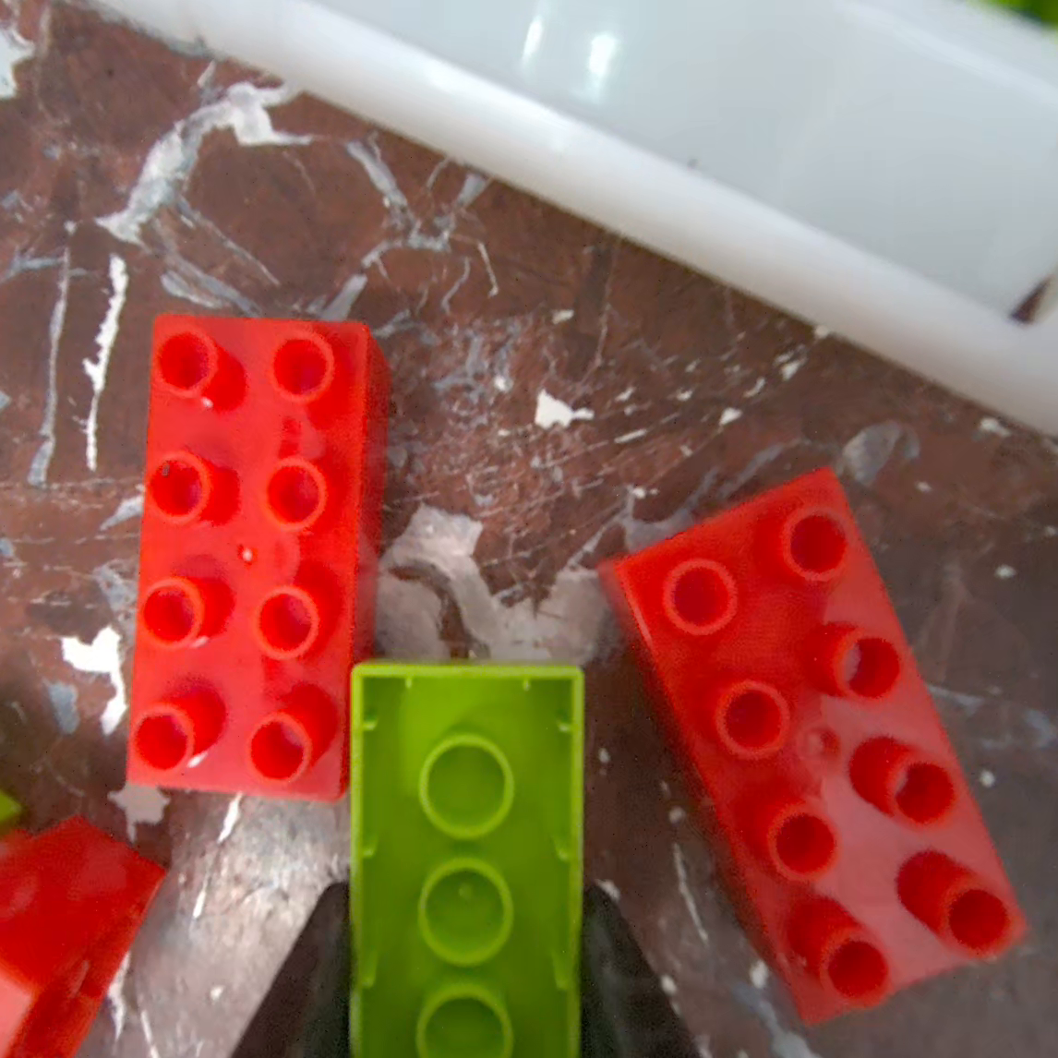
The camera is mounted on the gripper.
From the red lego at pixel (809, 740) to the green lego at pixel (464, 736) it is 4.6 cm.
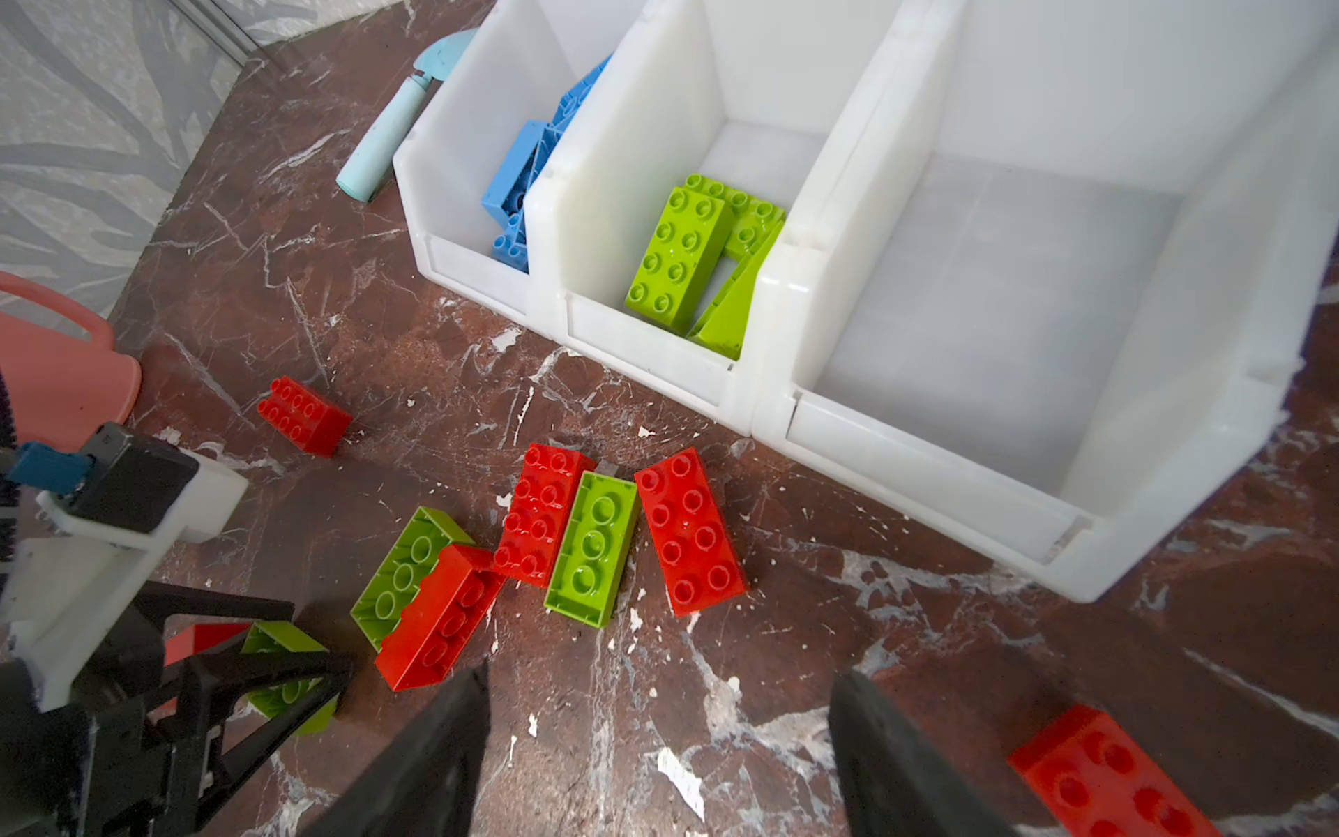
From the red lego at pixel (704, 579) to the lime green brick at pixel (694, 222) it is 16.3 cm.
